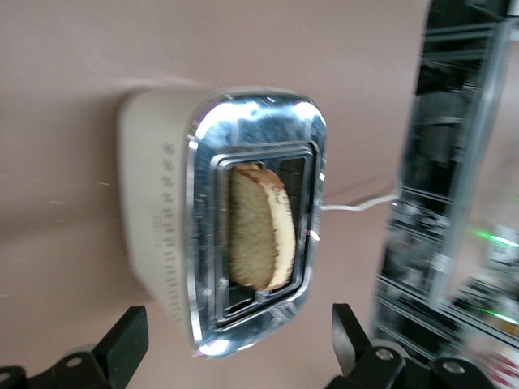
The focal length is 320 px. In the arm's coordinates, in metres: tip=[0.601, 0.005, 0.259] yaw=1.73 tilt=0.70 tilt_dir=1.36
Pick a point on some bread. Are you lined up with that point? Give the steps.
Bread: pixel (259, 227)
Spot straight below the gripper: (107, 188)
Error right in the picture ≈ 0.062 m
Error up in the picture ≈ 0.006 m, ignoring height (the point only appears below the landing spot because of the viewpoint)
Picture right, in the arm's axes = (cos(yaw), sin(yaw)) = (cos(1.73), sin(1.73)) = (-0.159, 0.987)
Picture up, in the arm's axes = (-sin(yaw), cos(yaw)) = (-0.987, -0.159)
Move = error right * picture right + error up * picture up = 0.062 * (-0.159, 0.987) + 0.006 * (-0.987, -0.159) = (-0.016, 0.060) m
Target = tip + move = (0.601, 0.005) + (-0.016, 0.060) = (0.585, 0.065) m
Length of the move = sqrt((-0.016)^2 + 0.060^2) = 0.062 m
Lined up (within 0.02 m)? 0.062 >= 0.02, so no
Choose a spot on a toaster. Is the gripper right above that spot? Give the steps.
Toaster: pixel (175, 242)
Spot straight below the gripper: (107, 188)
Error right in the picture ≈ 0.012 m
Error up in the picture ≈ -0.008 m
Picture right, in the arm's axes = (cos(yaw), sin(yaw)) = (cos(1.73), sin(1.73)) = (-0.159, 0.987)
Picture up, in the arm's axes = (-sin(yaw), cos(yaw)) = (-0.987, -0.159)
Move = error right * picture right + error up * picture up = 0.012 * (-0.159, 0.987) + (-0.008) * (-0.987, -0.159) = (0.006, 0.013) m
Target = tip + move = (0.601, 0.005) + (0.006, 0.013) = (0.607, 0.018) m
Length of the move = sqrt(0.006^2 + 0.013^2) = 0.014 m
Lined up (within 0.02 m)? 0.014 < 0.02, so yes
